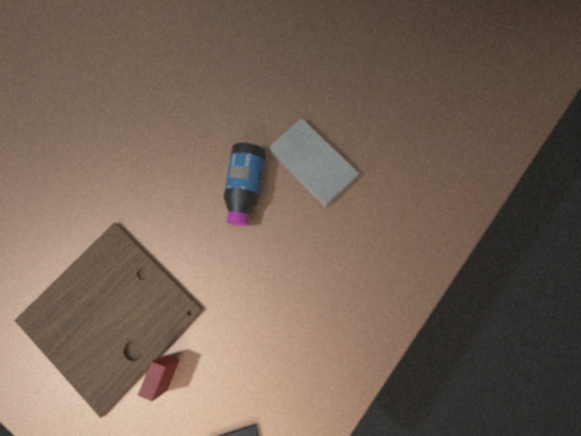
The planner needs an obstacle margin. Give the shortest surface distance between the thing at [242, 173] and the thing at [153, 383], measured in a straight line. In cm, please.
19.2

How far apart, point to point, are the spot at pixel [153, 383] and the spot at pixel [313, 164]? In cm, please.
34.6

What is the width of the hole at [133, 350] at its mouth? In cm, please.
2.7

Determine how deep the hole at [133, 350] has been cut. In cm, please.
0.8

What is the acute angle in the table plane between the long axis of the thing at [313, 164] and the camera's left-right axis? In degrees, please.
47

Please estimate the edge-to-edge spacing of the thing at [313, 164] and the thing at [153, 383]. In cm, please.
28.6

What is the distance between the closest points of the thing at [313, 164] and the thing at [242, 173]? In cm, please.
0.8

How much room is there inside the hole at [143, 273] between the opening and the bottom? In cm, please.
0.5

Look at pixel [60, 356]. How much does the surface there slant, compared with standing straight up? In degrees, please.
90

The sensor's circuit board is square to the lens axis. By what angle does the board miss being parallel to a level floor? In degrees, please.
12

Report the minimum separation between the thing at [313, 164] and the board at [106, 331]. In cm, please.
22.1

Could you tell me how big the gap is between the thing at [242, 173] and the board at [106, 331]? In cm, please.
10.9

